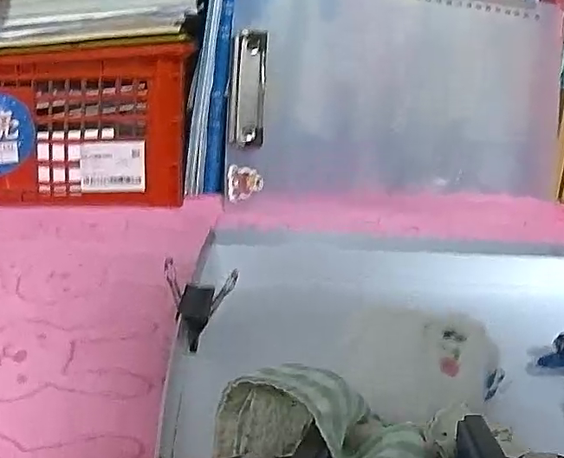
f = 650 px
Query: Is a white fluffy plush in the frame? Return a boolean.
Result: True
